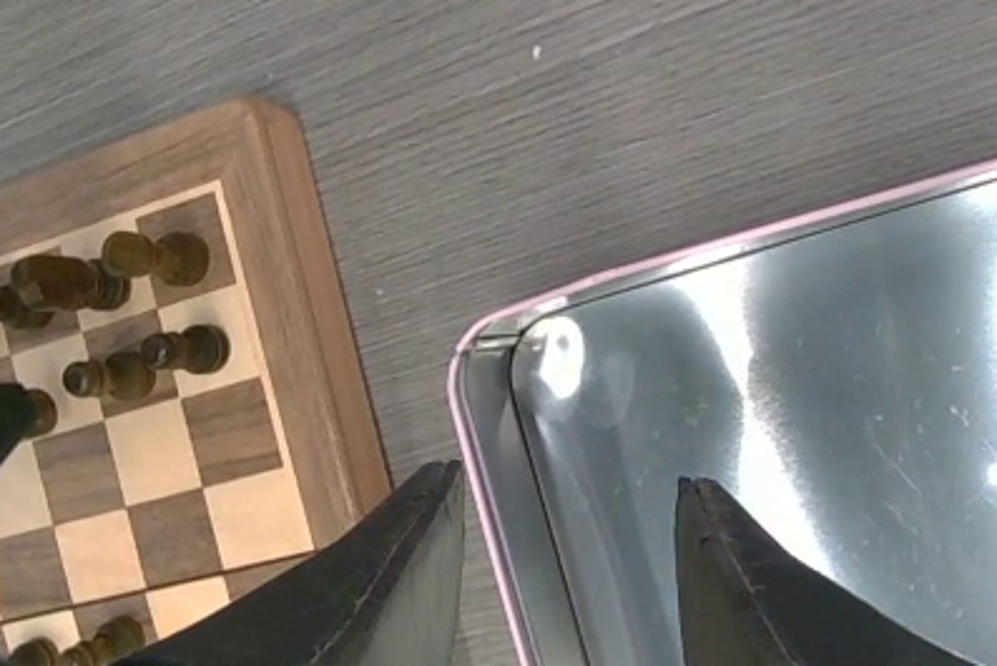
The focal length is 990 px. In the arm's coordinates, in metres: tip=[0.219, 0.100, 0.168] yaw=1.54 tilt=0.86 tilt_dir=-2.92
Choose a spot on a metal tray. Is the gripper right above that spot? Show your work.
Metal tray: at (963, 380)
Spot straight below the gripper: (718, 414)
Error right in the image ≈ 0.070 m
Error up in the image ≈ 0.011 m
Image right, in the arm's axes = (cos(yaw), sin(yaw)) = (cos(1.54), sin(1.54)) = (0.031, 1.000)
Image up, in the arm's axes = (-sin(yaw), cos(yaw)) = (-1.000, 0.031)
Move = error right × image right + error up × image up = 0.070 × (0.031, 1.000) + 0.011 × (-1.000, 0.031) = (-0.009, 0.070) m
New position = tip + move = (0.219, 0.100) + (-0.009, 0.070) = (0.210, 0.170) m
Length of the move = √((-0.009)² + 0.070²) = 0.071 m
Lined up (within 0.02 m)? 0.071 ≥ 0.02, so no
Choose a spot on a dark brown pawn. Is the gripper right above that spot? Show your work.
Dark brown pawn: at (182, 260)
Spot straight below the gripper: (718, 414)
Error right in the image ≈ -0.162 m
Error up in the image ≈ 0.047 m
Image right, in the arm's axes = (cos(yaw), sin(yaw)) = (cos(1.54), sin(1.54)) = (0.031, 1.000)
Image up, in the arm's axes = (-sin(yaw), cos(yaw)) = (-1.000, 0.031)
Move = error right × image right + error up × image up = -0.162 × (0.031, 1.000) + 0.047 × (-1.000, 0.031) = (-0.052, -0.161) m
New position = tip + move = (0.219, 0.100) + (-0.052, -0.161) = (0.167, -0.061) m
Length of the move = √((-0.052)² + (-0.161)²) = 0.169 m
Lined up (within 0.02 m)? 0.169 ≥ 0.02, so no
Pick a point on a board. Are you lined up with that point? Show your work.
Board: at (174, 498)
Spot straight below the gripper: (718, 414)
Error right in the image ≈ -0.171 m
Error up in the image ≈ -0.029 m
Image right, in the arm's axes = (cos(yaw), sin(yaw)) = (cos(1.54), sin(1.54)) = (0.031, 1.000)
Image up, in the arm's axes = (-sin(yaw), cos(yaw)) = (-1.000, 0.031)
Move = error right × image right + error up × image up = -0.171 × (0.031, 1.000) + (-0.029) × (-1.000, 0.031) = (0.024, -0.172) m
New position = tip + move = (0.219, 0.100) + (0.024, -0.172) = (0.243, -0.072) m
Length of the move = √(0.024² + (-0.172)²) = 0.174 m
Lined up (within 0.02 m)? 0.174 ≥ 0.02, so no
